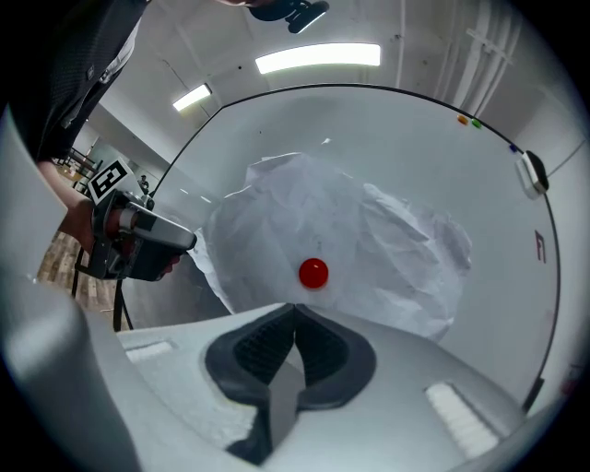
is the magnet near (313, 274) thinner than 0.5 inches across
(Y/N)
N
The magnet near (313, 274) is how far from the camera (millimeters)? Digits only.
138
